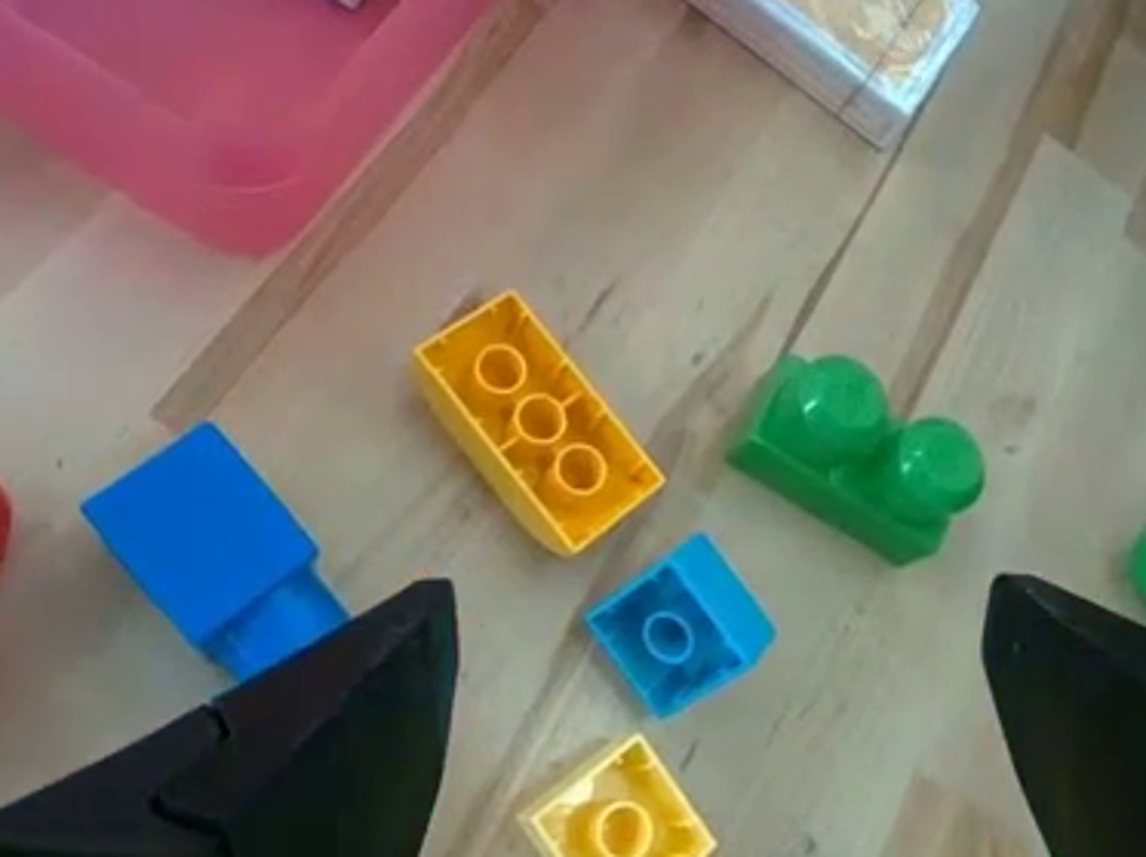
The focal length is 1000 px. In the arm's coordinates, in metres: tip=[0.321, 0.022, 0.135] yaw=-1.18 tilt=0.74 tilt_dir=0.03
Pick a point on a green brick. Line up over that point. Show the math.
Green brick: pixel (883, 474)
Going straight down, the gripper lands at: (499, 713)
Offset right in the image ≈ 0.096 m
Offset up in the image ≈ 0.062 m
Image right, in the arm's axes = (cos(yaw), sin(yaw)) = (cos(-1.18), sin(-1.18)) = (0.381, -0.925)
Image up, in the arm's axes = (-sin(yaw), cos(yaw)) = (0.925, 0.381)
Move = offset right × image right + offset up × image up = 0.096 × (0.381, -0.925) + 0.062 × (0.925, 0.381) = (0.094, -0.065) m
Goal = tip + move = (0.321, 0.022) + (0.094, -0.065) = (0.415, -0.043) m
Distance to move = √(0.094² + (-0.065)²) = 0.114 m
Lined up to begin with (within 0.02 m)? 0.114 ≥ 0.02, so no
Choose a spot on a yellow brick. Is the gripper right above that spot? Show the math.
Yellow brick: pixel (542, 434)
Going straight down, the gripper lands at: (499, 713)
Offset right in the image ≈ 0.005 m
Offset up in the image ≈ 0.068 m
Image right, in the arm's axes = (cos(yaw), sin(yaw)) = (cos(-1.18), sin(-1.18)) = (0.381, -0.925)
Image up, in the arm's axes = (-sin(yaw), cos(yaw)) = (0.925, 0.381)
Move = offset right × image right + offset up × image up = 0.005 × (0.381, -0.925) + 0.068 × (0.925, 0.381) = (0.065, 0.021) m
Goal = tip + move = (0.321, 0.022) + (0.065, 0.021) = (0.386, 0.043) m
Distance to move = √(0.065² + 0.021²) = 0.068 m
Lined up (within 0.02 m)? 0.068 ≥ 0.02, so no
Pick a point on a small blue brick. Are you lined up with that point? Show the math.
Small blue brick: pixel (683, 631)
Going straight down, the gripper lands at: (499, 713)
Offset right in the image ≈ 0.041 m
Offset up in the image ≈ 0.019 m
Image right, in the arm's axes = (cos(yaw), sin(yaw)) = (cos(-1.18), sin(-1.18)) = (0.381, -0.925)
Image up, in the arm's axes = (-sin(yaw), cos(yaw)) = (0.925, 0.381)
Move = offset right × image right + offset up × image up = 0.041 × (0.381, -0.925) + 0.019 × (0.925, 0.381) = (0.033, -0.031) m
Goal = tip + move = (0.321, 0.022) + (0.033, -0.031) = (0.354, -0.009) m
Distance to move = √(0.033² + (-0.031)²) = 0.045 m
Lined up (within 0.02 m)? 0.045 ≥ 0.02, so no
